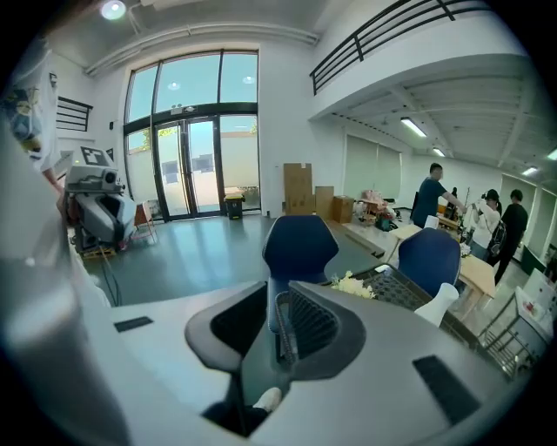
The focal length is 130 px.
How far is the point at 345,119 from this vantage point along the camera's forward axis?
293.2 centimetres

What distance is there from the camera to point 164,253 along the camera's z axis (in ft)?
5.913

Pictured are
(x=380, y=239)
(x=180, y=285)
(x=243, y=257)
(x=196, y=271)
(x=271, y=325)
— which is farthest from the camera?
(x=380, y=239)

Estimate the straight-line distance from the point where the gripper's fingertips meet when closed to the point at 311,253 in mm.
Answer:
746

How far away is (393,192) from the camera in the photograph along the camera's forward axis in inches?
172.65

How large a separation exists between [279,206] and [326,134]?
2.299 meters

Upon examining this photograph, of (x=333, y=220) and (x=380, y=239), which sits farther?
(x=333, y=220)

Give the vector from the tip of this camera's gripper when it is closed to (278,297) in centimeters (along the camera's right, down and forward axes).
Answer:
(0.8, 23.2, 33.9)

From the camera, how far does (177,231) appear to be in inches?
99.62

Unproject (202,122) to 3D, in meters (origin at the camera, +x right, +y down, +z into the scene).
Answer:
(-1.796, -2.337, 2.463)

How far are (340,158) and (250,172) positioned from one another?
8.326 ft

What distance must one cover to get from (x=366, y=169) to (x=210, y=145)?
466.4cm

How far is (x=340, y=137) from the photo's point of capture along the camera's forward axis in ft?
10.182

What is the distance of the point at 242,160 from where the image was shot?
3.023m

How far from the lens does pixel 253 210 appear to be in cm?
351.5

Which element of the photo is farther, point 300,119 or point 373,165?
point 373,165

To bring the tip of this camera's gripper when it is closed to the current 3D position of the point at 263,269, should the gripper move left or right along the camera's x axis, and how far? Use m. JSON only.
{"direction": "left", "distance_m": 0.183}

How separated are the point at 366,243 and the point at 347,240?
489mm

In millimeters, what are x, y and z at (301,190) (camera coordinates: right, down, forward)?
(573, -718, 3086)

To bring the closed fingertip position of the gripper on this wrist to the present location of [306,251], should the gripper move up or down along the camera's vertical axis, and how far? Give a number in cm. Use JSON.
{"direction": "down", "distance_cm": 14.0}

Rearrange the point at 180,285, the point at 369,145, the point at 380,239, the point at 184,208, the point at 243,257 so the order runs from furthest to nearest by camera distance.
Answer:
the point at 369,145, the point at 184,208, the point at 380,239, the point at 243,257, the point at 180,285

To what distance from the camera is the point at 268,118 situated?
2.579m

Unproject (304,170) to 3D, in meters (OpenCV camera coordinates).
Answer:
(0.621, -1.172, 2.947)

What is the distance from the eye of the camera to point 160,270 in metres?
1.458

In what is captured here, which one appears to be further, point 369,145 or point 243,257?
point 369,145

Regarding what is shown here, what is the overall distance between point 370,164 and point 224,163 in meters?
4.485

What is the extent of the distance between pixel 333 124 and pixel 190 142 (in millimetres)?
3690
